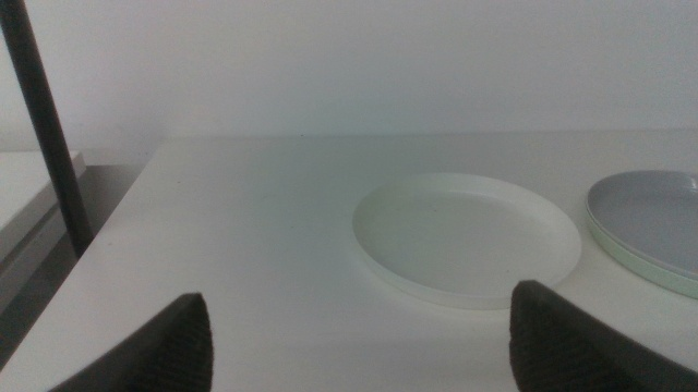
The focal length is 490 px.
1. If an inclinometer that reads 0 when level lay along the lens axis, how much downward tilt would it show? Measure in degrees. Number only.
29
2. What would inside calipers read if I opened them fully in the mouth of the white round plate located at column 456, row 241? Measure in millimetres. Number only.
173
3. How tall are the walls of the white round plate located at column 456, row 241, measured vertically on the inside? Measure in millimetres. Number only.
15
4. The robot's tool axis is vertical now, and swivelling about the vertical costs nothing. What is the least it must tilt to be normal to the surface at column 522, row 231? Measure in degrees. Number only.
2
